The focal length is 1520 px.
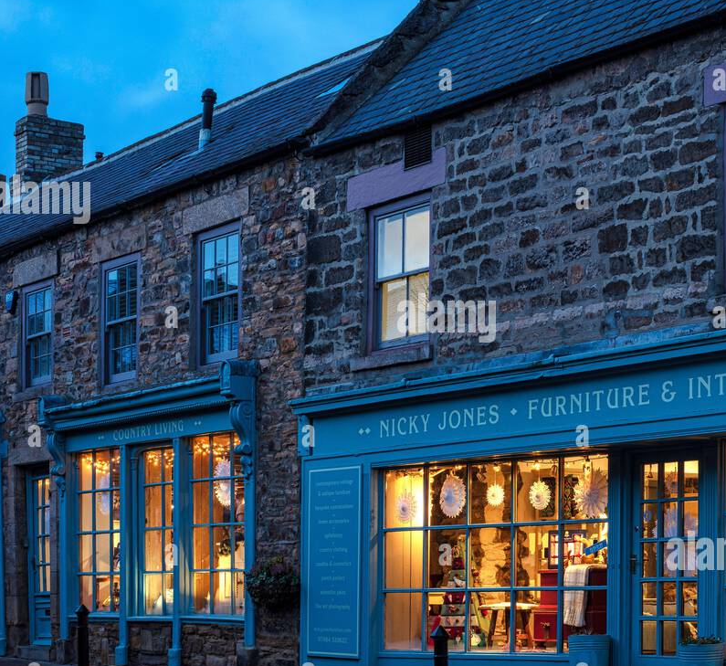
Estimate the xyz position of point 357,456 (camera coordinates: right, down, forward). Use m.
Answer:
(-0.06, 1.32, 16.32)

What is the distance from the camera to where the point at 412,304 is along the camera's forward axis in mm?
16098

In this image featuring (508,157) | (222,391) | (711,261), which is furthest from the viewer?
(222,391)

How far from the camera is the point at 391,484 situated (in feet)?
53.3

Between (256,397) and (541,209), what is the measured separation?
518 cm

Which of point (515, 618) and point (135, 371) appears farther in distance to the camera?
point (135, 371)

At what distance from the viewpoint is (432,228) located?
623 inches

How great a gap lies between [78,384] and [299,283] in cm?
562

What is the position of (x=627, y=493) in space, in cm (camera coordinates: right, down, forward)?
(240, 146, 1365)

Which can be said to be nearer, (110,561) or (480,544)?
(480,544)

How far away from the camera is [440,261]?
15629 millimetres

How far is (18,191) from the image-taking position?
2927 centimetres

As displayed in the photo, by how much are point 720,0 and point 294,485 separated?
755 centimetres

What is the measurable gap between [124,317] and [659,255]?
9.96 meters

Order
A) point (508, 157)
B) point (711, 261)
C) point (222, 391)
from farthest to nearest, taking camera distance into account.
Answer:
point (222, 391)
point (508, 157)
point (711, 261)

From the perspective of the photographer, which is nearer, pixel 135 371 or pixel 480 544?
pixel 480 544

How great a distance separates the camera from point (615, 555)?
13665mm

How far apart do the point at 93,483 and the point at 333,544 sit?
626 centimetres

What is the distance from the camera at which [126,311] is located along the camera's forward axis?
21173 millimetres

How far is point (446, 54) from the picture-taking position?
17.3 metres

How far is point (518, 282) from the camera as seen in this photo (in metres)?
14.6

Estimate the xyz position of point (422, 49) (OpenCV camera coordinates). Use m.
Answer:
(0.71, -3.38, 18.24)

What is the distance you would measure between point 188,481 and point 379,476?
4.08m
